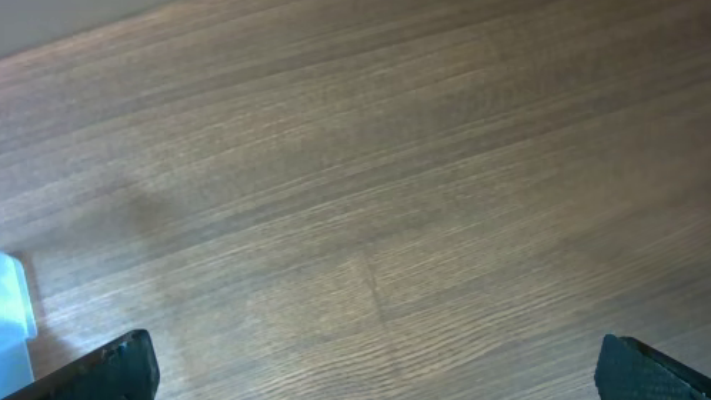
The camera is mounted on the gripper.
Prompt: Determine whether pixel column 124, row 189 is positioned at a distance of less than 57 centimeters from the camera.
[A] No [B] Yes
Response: [B]

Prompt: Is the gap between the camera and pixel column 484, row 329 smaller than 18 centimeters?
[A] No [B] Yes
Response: [A]

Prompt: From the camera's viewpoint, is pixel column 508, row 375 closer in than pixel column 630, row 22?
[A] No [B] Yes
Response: [B]

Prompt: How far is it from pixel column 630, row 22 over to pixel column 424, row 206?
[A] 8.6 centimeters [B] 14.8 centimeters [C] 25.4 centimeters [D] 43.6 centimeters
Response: [C]

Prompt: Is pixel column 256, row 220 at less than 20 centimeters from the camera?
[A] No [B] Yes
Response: [A]

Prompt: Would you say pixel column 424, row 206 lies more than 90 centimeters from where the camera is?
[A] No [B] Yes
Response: [A]

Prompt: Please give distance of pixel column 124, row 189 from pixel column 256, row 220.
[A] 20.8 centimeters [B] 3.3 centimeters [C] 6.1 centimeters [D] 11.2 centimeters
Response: [D]

